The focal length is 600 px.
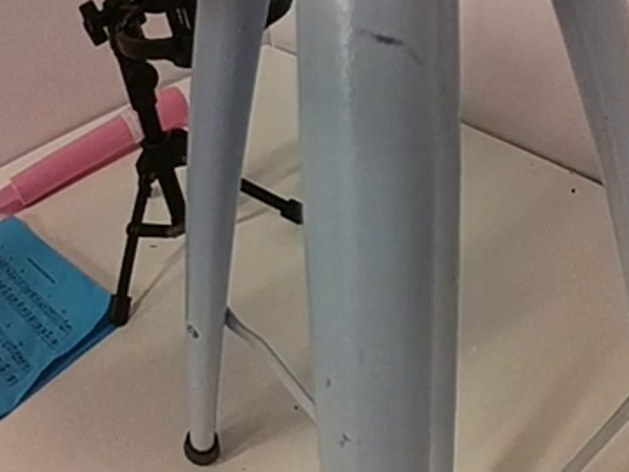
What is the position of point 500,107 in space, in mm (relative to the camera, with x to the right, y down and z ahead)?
(173, -121, 531)

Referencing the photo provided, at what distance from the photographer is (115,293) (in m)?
0.41

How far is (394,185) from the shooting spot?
66mm

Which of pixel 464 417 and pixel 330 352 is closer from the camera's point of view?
pixel 330 352

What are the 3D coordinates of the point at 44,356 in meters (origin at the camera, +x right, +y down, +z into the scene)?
(-0.195, 0.086, 0.398)

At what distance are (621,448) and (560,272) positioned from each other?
14.3cm

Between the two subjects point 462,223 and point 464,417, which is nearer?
point 464,417

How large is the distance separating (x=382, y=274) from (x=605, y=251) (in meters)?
0.39

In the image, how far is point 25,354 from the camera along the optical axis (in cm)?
40.1

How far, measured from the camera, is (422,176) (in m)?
0.07

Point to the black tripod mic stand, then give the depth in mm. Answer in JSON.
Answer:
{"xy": [164, 148], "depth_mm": 415}

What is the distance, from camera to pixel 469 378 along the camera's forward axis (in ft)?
1.10

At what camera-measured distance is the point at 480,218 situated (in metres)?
0.45

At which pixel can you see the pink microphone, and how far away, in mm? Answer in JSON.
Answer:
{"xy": [84, 162], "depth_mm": 575}

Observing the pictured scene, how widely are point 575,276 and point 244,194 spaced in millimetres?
279

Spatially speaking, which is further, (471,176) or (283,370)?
(471,176)

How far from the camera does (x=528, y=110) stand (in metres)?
0.51

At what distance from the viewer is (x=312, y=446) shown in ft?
1.04

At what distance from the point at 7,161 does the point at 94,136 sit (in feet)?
0.49
